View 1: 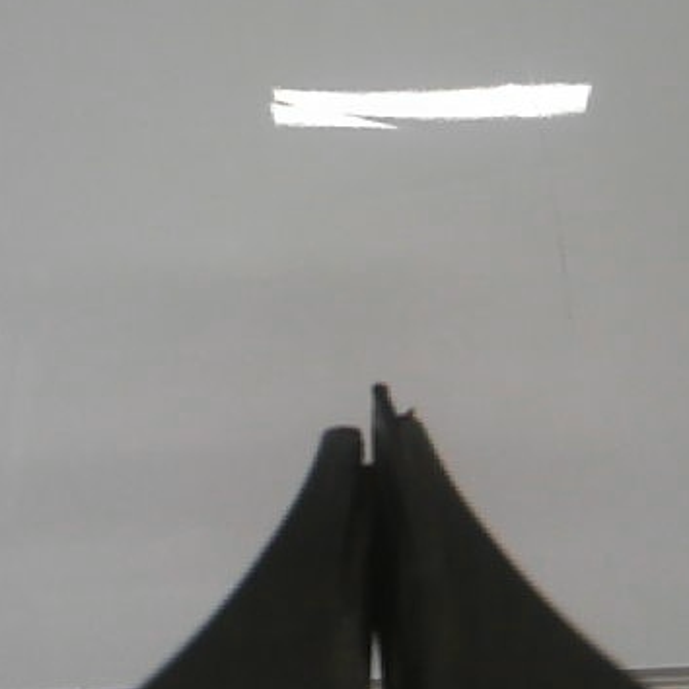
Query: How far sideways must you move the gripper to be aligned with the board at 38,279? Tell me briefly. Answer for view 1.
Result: I'd say 4.7 in to the left.
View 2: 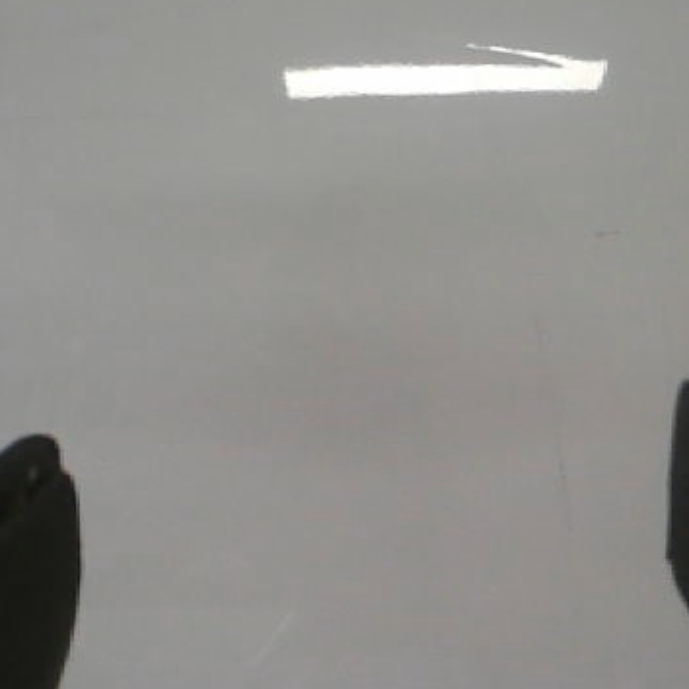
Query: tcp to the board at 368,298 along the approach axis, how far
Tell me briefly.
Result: Still 9.6 in.
